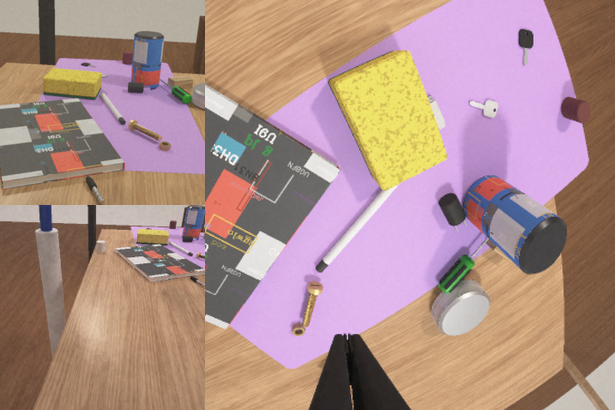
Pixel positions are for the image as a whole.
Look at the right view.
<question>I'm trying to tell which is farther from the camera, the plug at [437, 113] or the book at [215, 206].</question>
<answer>the plug</answer>
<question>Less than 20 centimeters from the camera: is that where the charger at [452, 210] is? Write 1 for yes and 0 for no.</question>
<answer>0</answer>
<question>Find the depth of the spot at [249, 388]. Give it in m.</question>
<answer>0.422 meters</answer>
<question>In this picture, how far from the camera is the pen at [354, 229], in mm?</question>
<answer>355 millimeters</answer>
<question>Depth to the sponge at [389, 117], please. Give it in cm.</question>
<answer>28.7 centimeters</answer>
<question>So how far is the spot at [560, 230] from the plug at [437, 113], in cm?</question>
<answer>17.4 centimeters</answer>
